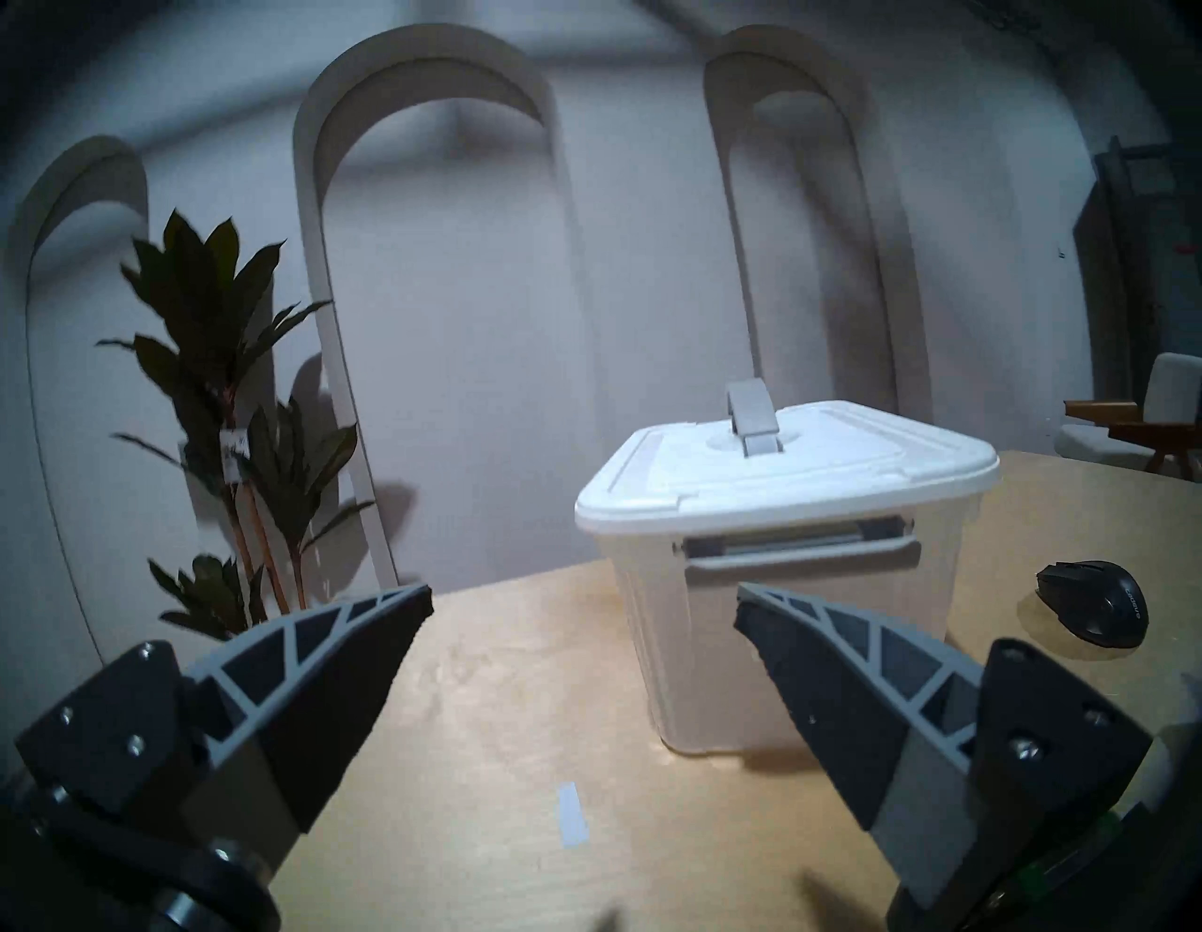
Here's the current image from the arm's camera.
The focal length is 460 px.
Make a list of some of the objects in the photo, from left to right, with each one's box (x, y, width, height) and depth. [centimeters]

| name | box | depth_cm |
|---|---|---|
| green potted plant | [98, 212, 273, 425] | 87.9 |
| white tape piece | [558, 782, 31, 66] | 23.5 |
| white plastic storage box | [575, 380, 424, 373] | 18.6 |

